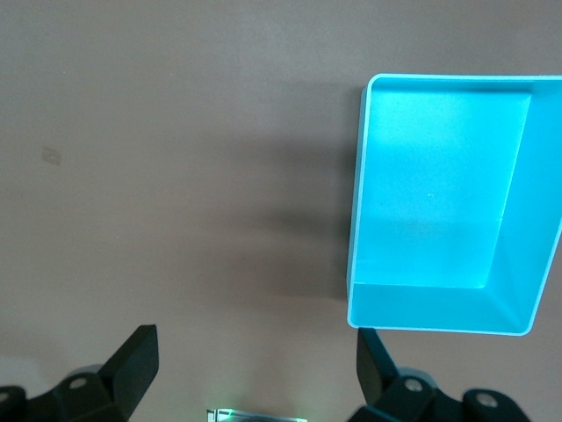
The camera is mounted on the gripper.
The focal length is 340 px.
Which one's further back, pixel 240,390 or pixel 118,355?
Pixel 240,390 sits farther back.

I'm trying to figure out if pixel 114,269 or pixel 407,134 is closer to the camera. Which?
Pixel 407,134 is closer.

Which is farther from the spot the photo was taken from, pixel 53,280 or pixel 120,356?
Pixel 53,280 is the farther one.

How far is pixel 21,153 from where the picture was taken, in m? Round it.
I'd say 0.51 m.

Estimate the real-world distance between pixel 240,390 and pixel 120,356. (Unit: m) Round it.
I'd say 0.59 m.

